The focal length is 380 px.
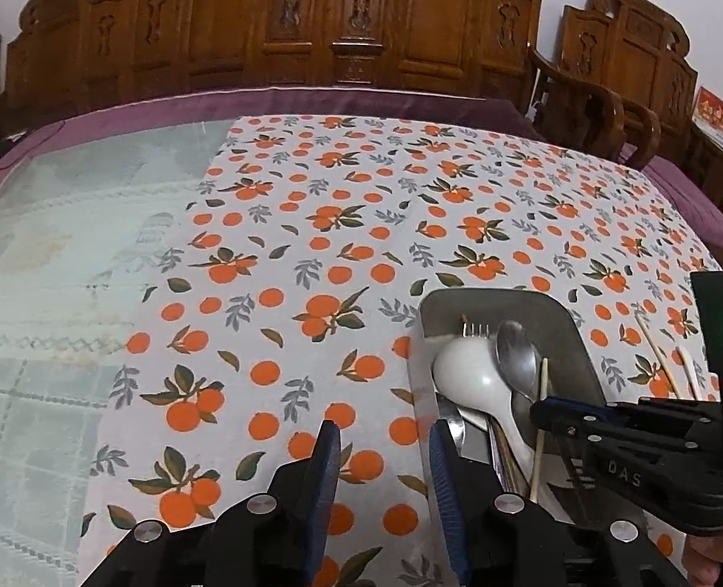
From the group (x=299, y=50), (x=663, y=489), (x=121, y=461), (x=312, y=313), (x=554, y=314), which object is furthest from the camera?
(x=299, y=50)

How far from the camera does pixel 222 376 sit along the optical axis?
266 mm

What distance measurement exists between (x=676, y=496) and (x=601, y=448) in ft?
0.147

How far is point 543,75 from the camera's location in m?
0.988

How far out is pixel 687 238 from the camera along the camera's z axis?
498 mm

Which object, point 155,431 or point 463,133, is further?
point 463,133

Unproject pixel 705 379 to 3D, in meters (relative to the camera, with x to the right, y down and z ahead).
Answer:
(0.381, 0.083, 0.290)

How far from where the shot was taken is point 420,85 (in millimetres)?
1125

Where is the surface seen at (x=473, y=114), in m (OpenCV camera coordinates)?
(0.319, -0.541, 1.020)

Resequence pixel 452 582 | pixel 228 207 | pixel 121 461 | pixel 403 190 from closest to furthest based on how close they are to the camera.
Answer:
1. pixel 452 582
2. pixel 121 461
3. pixel 228 207
4. pixel 403 190

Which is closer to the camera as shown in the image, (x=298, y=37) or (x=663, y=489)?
(x=663, y=489)

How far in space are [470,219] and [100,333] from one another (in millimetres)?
404

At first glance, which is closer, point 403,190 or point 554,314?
point 554,314

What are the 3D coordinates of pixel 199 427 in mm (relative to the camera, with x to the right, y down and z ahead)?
(-114, 89, 237)

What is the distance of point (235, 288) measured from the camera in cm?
32.7

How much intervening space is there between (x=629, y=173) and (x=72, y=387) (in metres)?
0.959

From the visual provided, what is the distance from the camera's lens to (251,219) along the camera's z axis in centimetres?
39.8

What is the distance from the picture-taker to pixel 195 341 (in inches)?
11.25

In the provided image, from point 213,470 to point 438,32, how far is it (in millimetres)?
1317

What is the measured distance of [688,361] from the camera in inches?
11.74

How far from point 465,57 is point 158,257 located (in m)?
1.173

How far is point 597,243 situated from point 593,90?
0.584 meters

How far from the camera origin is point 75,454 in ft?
0.696
